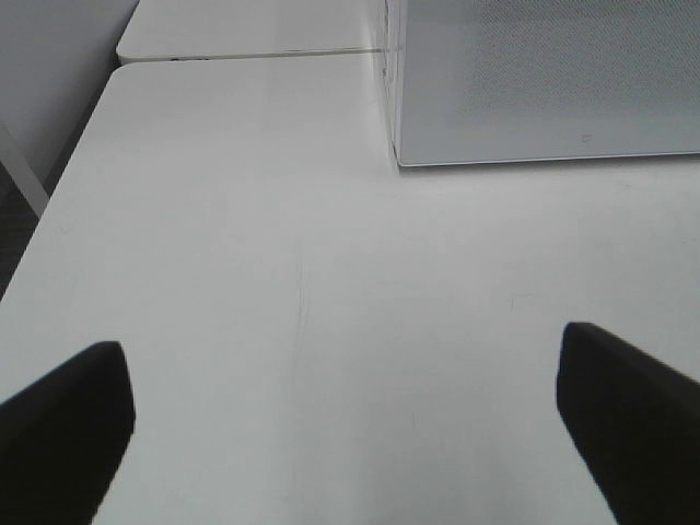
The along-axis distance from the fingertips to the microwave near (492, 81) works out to 373 millimeters.
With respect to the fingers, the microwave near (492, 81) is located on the right.
